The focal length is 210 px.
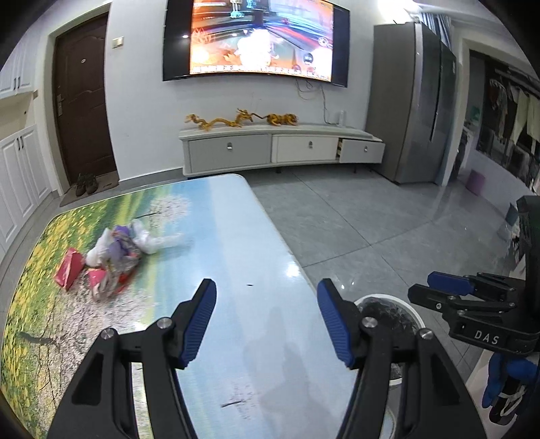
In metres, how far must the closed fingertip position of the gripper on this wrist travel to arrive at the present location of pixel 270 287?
0.128

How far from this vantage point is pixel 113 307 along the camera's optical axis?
20.1cm

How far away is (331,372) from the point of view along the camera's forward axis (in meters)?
0.163

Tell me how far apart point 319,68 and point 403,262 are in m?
1.586

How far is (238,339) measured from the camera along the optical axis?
0.637 feet

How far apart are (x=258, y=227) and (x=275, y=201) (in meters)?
0.995

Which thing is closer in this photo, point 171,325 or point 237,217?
point 171,325

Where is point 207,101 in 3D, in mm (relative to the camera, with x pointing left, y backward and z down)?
(446, -1301, -940)

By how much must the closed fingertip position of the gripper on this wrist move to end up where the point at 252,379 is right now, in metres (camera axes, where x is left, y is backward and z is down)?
(0.014, -0.029, 0.110)

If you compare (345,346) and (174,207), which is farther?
(174,207)

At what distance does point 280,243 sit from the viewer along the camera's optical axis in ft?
1.040

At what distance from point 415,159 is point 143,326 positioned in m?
2.299

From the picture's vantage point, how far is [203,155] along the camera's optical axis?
1.274m

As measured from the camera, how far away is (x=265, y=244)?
313mm

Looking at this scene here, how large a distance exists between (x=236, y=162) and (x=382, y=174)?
147.4 centimetres

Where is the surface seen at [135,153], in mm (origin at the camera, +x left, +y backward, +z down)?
(1040, -1327, -586)

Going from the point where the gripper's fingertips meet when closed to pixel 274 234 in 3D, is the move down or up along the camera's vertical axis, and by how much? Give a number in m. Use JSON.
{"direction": "up", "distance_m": 0.023}

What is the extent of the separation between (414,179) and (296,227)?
5.358 ft

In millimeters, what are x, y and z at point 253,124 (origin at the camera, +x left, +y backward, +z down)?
(105, -1423, -768)

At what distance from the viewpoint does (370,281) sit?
0.818m

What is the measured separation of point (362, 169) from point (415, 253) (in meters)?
1.251

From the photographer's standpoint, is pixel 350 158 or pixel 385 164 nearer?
pixel 350 158

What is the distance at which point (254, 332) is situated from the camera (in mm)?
202

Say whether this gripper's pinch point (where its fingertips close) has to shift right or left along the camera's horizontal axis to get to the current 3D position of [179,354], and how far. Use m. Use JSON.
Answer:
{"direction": "left", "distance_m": 0.032}

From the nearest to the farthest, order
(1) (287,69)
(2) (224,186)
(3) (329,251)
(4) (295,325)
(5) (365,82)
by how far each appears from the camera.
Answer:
(4) (295,325)
(2) (224,186)
(3) (329,251)
(1) (287,69)
(5) (365,82)

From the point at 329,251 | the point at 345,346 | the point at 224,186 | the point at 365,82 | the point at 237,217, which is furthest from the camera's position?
the point at 365,82

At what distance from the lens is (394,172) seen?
169.5cm
